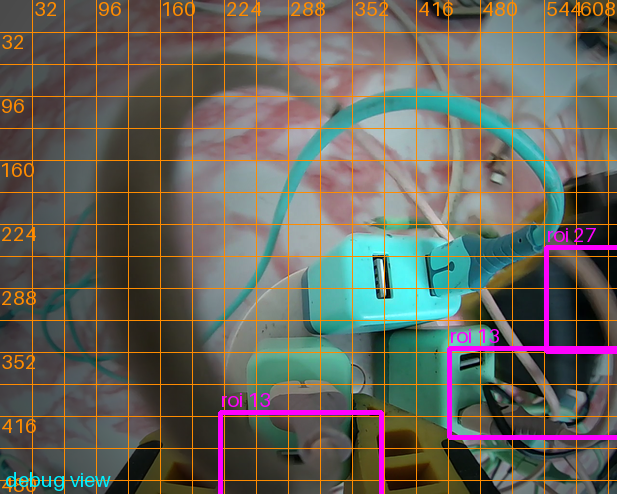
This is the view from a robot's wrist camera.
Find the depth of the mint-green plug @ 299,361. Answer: 0.073 m
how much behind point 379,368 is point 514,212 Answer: 0.064 m
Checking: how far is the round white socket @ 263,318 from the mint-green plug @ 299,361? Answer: 0.047 m
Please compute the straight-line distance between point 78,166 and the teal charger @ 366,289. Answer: 0.182 m
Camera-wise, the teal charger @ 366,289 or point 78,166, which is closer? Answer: the teal charger @ 366,289
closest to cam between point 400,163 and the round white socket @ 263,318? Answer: the round white socket @ 263,318
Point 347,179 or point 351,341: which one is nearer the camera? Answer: point 351,341
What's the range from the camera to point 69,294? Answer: 0.150 m
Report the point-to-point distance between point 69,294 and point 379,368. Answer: 0.167 m
